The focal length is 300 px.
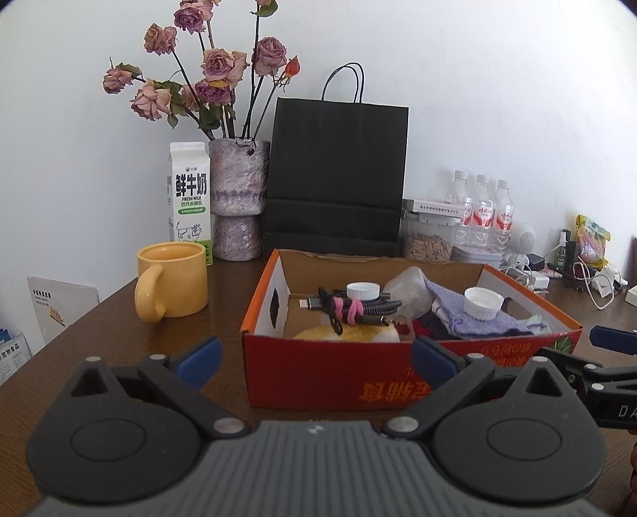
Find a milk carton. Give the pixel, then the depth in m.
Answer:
[189,199], 0.484 m

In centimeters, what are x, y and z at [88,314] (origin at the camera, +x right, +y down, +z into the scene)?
(-30.8, 6.6, 31.2)

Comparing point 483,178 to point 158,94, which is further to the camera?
point 483,178

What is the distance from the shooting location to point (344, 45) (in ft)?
1.783

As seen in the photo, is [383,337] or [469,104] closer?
[383,337]

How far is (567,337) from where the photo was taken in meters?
0.205

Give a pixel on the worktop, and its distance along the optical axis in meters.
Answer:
(120, 338), 0.277 meters

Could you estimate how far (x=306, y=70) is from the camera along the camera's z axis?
0.564 m

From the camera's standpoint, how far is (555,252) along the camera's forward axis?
0.649 meters

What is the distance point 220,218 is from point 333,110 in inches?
11.94

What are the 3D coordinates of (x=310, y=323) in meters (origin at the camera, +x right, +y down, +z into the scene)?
(-0.008, 0.070, 0.356)

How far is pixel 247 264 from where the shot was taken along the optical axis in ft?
1.866

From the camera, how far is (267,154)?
54.1cm

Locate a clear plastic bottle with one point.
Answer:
[406,284]

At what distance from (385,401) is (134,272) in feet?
2.435

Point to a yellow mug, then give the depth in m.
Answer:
[173, 280], 0.324 m

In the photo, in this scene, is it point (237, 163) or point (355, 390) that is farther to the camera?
point (237, 163)

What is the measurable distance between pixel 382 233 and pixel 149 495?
21.65 inches

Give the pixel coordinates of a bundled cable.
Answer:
(354, 308)

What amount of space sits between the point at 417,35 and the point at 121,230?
904 millimetres

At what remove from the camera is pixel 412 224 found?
54.6 cm

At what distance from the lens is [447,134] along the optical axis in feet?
1.964

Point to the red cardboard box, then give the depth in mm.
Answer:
(358, 374), 202 mm
